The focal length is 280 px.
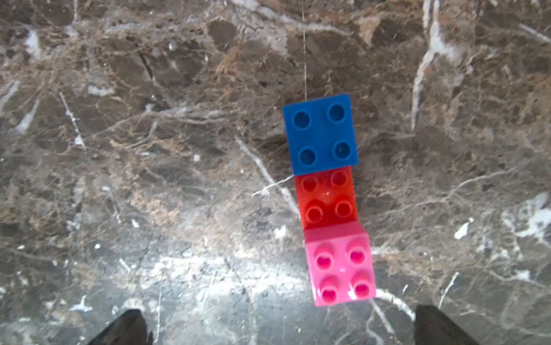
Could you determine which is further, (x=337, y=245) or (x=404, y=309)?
(x=404, y=309)

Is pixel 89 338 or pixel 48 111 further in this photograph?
pixel 89 338

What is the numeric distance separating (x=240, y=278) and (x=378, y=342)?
0.329 feet

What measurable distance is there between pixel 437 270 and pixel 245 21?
187mm

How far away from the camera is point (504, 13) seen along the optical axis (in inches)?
6.10

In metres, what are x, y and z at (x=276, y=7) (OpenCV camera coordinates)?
(0.001, -0.089, 0.160)

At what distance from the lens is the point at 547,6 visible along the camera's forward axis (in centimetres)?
15.3

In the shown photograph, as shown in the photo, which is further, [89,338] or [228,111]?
[89,338]

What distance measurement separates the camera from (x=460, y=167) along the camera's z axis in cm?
16.9

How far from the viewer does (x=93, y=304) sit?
0.19 metres

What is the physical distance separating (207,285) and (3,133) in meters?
0.15

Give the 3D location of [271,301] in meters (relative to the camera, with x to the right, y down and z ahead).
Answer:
(-0.002, 0.079, 0.187)

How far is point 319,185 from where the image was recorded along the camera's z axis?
15.4 centimetres

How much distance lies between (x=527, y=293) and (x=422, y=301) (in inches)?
2.63

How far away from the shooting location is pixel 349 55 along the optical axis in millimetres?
162

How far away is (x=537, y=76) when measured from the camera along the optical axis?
159mm

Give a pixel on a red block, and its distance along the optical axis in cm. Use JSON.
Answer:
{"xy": [328, 196], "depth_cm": 15.5}

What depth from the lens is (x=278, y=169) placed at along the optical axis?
0.17 metres
